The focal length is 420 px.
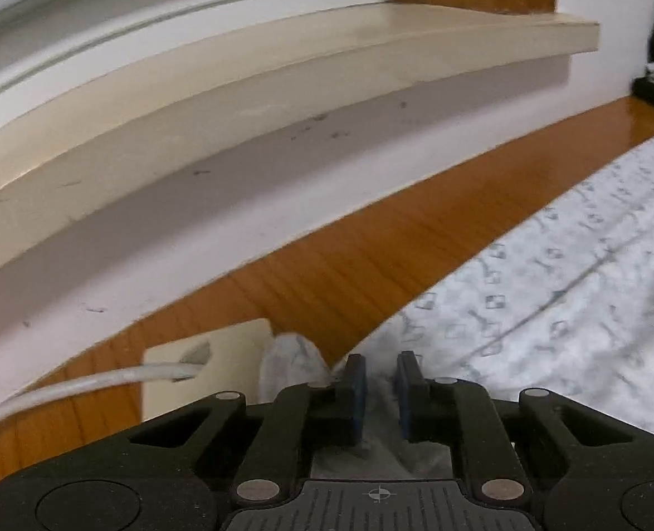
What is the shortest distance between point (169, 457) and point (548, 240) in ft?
0.661

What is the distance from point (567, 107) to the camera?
34.1 centimetres

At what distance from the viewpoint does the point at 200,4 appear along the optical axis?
219mm

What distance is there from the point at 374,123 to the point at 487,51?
80 mm

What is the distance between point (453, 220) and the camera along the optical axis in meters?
0.245

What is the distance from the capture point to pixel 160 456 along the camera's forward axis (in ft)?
0.224

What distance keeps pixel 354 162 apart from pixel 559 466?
0.684 ft

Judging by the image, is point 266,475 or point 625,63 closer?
point 266,475

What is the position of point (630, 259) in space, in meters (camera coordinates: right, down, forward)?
(0.160, -0.003, 0.177)

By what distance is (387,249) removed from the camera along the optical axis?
0.231m

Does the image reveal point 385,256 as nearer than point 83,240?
No

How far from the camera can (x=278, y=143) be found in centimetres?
20.8

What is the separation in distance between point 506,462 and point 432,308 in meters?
0.116

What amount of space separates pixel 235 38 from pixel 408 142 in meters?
0.127

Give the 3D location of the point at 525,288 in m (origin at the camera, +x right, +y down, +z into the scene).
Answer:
(0.090, 0.011, 0.175)

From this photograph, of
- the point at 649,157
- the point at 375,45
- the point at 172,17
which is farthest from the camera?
the point at 649,157

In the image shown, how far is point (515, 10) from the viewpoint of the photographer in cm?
22.4

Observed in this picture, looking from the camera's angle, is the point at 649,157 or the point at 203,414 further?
the point at 649,157

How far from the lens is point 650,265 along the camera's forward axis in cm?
17.2

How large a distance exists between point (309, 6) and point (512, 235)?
0.703ft

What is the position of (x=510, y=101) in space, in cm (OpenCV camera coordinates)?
(14.5, -13.3, 29.1)

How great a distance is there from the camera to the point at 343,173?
24.2 centimetres

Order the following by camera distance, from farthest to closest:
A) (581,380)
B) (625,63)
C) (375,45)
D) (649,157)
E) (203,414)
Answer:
1. (625,63)
2. (649,157)
3. (375,45)
4. (581,380)
5. (203,414)
